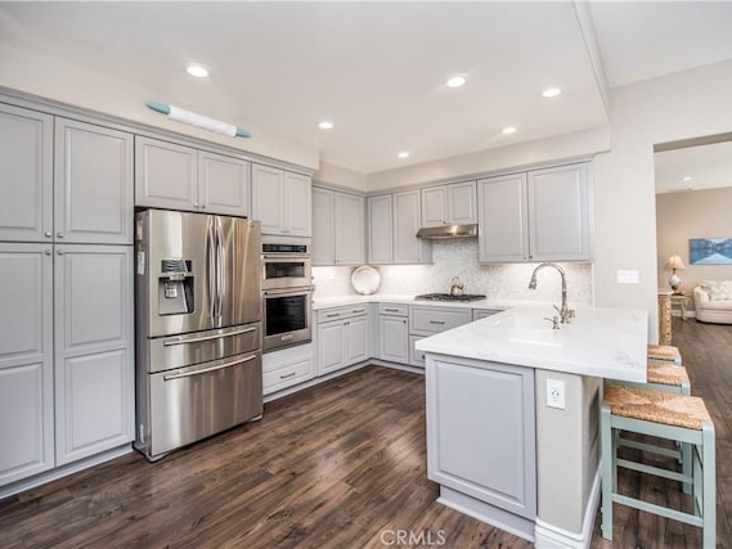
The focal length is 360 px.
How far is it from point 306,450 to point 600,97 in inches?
134

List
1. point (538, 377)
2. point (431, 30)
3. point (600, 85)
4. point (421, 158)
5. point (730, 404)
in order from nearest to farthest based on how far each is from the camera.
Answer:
point (538, 377), point (431, 30), point (600, 85), point (730, 404), point (421, 158)

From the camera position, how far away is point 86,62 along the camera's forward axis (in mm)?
2304

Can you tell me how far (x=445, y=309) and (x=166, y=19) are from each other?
3.34 m

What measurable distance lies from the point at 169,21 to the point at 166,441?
2572 mm

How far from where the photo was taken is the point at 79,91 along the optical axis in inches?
92.3

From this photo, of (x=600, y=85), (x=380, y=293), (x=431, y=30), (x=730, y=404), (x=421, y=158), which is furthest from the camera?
(x=380, y=293)

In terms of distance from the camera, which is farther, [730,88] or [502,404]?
[730,88]

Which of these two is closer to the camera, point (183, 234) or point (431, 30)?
point (431, 30)

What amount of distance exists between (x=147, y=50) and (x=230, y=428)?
2.69 meters

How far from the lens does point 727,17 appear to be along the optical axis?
7.47 feet

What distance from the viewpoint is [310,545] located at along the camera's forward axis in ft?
5.54

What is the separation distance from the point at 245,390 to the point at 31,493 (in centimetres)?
131

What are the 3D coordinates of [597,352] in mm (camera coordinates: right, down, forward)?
(1043, 352, 1595)

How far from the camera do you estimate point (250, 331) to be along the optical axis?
3054 millimetres

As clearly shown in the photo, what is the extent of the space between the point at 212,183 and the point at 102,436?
1.99 m

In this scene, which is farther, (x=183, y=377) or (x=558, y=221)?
(x=558, y=221)

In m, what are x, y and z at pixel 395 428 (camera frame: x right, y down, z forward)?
(0.24, 1.23, 2.87)

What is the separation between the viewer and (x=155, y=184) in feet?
8.89

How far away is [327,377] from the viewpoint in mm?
4153

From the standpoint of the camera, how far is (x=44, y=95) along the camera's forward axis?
222cm

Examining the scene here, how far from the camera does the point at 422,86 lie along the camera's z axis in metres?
2.57

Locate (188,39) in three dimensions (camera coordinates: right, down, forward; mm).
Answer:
(-998, -1329, 2076)
